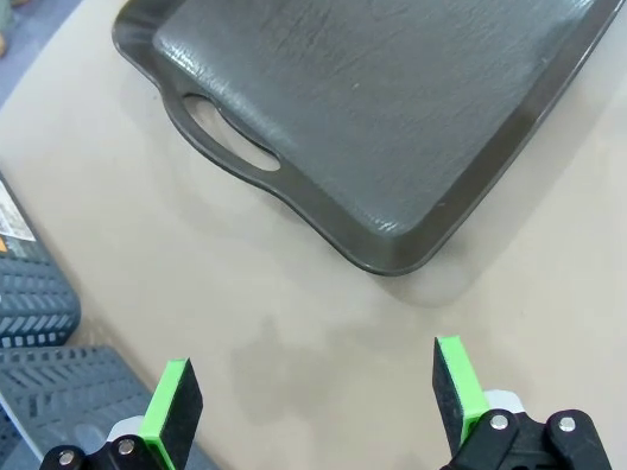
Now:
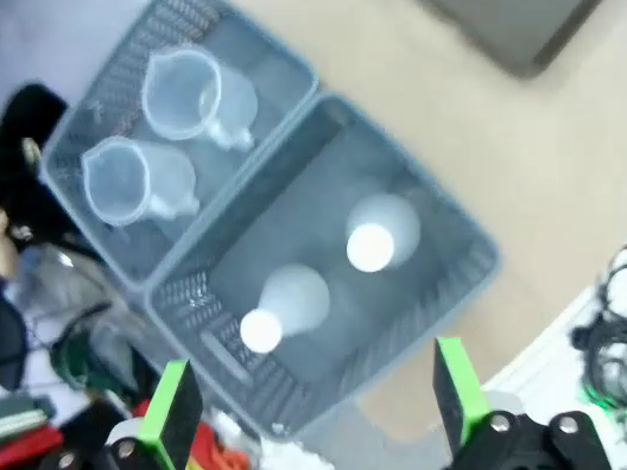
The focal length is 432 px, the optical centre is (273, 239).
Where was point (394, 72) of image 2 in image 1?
[162, 265]
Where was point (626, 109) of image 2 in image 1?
[603, 312]
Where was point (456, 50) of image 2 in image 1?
[265, 224]
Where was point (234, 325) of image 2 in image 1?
out of view
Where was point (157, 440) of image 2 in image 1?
on the gripper
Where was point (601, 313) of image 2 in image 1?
out of view
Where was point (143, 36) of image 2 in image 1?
out of view
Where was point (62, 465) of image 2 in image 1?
on the gripper
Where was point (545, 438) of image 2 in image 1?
on the gripper
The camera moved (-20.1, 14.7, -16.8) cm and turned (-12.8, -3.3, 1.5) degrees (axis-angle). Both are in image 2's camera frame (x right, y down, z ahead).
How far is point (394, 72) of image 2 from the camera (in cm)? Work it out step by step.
Same point in image 1: (162, 265)
Lens distortion: too large to triangulate
Depth ≈ 46.1 cm
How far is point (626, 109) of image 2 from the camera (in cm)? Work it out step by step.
Same point in image 1: (603, 312)
Lens distortion: too large to triangulate
Depth ≈ 36.9 cm
